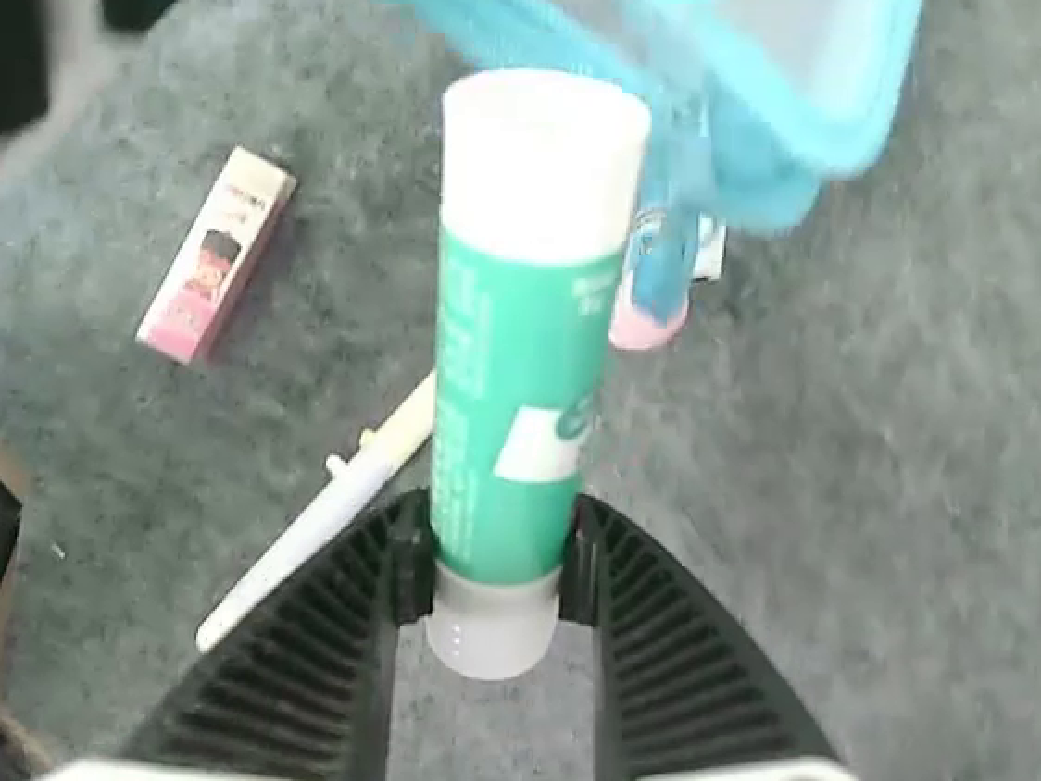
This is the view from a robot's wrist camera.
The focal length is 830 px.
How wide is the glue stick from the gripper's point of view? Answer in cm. 2.1 cm
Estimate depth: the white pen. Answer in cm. 23.9 cm
